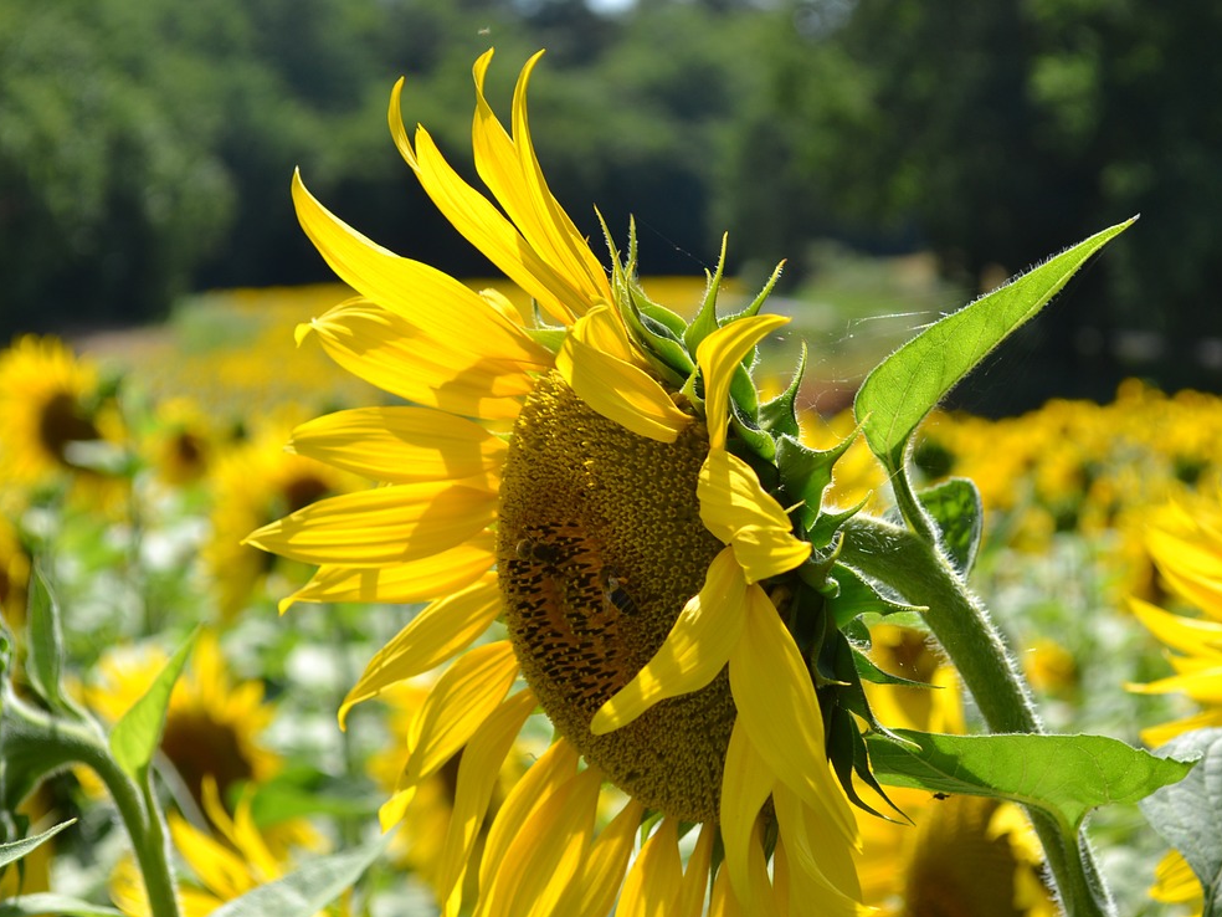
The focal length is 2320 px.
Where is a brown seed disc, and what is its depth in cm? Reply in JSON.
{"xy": [610, 593], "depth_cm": 60.6}
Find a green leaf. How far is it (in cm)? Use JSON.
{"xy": [1023, 767], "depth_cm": 52.7}
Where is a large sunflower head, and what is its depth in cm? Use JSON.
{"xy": [599, 610], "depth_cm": 61.3}
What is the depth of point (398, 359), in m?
0.64
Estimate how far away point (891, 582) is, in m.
0.57
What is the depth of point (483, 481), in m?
0.66
